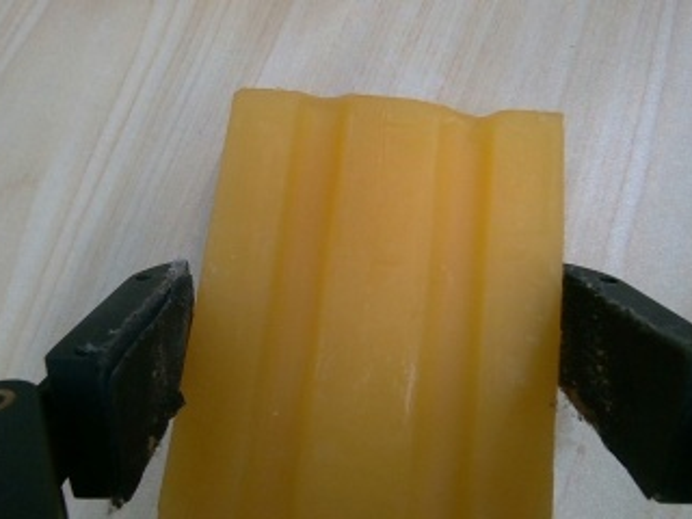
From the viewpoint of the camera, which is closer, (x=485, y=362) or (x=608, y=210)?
(x=485, y=362)

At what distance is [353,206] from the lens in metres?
0.095

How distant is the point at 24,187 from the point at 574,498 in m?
0.167

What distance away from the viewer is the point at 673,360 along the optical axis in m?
0.066

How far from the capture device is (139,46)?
0.457 ft

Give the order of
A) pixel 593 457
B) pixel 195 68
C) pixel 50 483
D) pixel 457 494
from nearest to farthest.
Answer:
pixel 50 483, pixel 457 494, pixel 593 457, pixel 195 68

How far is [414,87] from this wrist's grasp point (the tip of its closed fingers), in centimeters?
6.2

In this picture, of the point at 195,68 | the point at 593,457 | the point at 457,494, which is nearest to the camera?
the point at 457,494

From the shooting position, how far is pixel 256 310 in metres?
0.091

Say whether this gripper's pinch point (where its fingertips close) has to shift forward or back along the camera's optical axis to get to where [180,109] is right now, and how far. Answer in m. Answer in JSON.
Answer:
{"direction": "forward", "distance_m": 0.021}

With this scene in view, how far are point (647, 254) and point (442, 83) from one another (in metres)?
0.071

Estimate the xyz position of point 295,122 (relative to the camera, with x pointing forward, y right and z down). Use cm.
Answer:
(9.8, -1.1, -2.9)

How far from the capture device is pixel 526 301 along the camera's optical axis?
91mm

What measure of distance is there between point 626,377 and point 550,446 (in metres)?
0.020

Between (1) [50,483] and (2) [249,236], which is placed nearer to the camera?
(1) [50,483]

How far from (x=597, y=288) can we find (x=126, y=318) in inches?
3.02

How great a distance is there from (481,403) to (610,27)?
11.6 cm

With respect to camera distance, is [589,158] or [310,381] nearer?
[310,381]

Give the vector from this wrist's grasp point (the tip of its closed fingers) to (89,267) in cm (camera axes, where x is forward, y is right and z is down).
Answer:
(1.2, -7.5, -0.5)

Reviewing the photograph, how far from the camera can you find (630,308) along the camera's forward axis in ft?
0.245

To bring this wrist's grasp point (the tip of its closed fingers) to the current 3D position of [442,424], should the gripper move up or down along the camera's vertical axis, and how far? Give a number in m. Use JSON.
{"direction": "down", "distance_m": 0.023}

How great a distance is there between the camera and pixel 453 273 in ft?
0.301

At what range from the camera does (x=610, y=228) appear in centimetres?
12.4

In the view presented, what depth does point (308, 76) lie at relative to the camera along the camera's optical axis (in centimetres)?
13.6

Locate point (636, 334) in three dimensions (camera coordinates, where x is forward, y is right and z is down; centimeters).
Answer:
(7.2, 4.4, 1.1)

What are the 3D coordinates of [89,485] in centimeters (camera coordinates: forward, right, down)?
(6.5, -3.6, 3.2)

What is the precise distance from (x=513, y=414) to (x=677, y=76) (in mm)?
109
